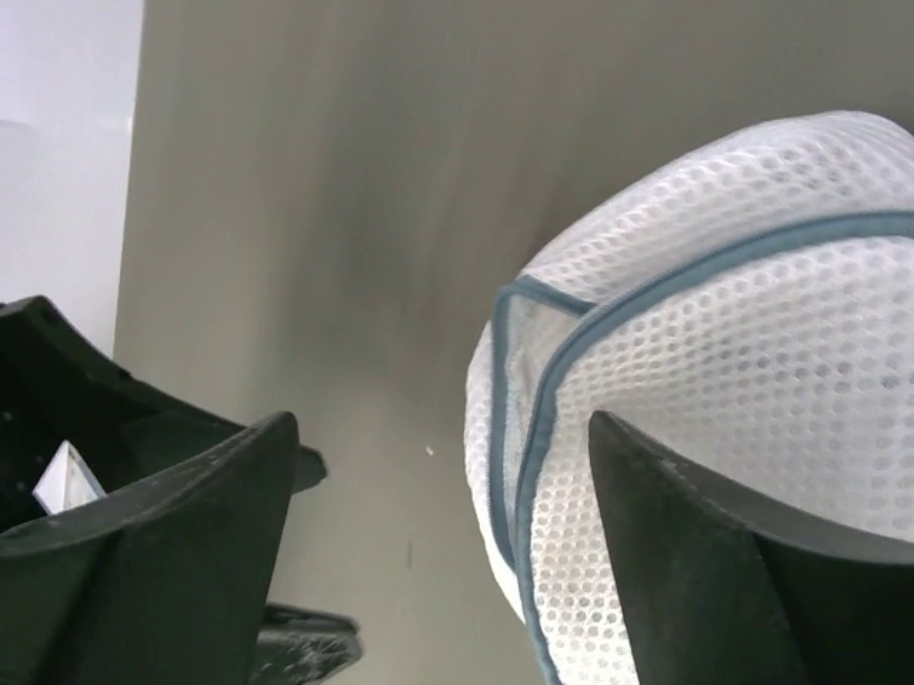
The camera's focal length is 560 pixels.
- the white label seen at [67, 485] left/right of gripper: left
